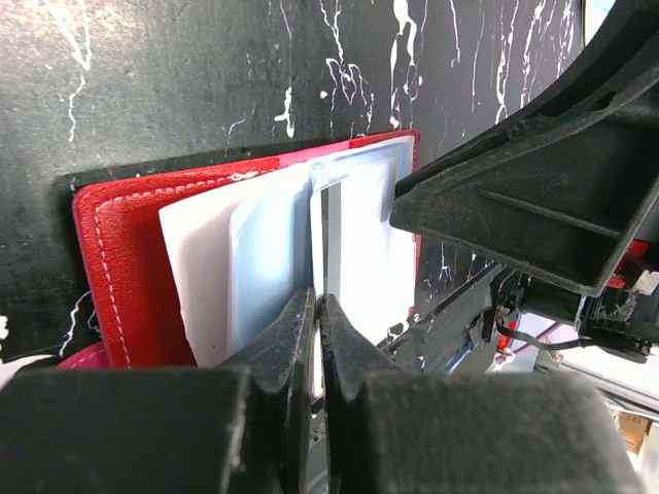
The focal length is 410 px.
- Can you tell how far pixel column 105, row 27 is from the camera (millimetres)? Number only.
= 89
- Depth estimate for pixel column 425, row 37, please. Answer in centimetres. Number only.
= 19
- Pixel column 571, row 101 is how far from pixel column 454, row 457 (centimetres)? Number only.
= 18
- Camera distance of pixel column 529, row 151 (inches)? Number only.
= 5
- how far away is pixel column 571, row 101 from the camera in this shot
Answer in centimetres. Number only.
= 16
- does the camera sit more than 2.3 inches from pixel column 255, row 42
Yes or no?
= yes
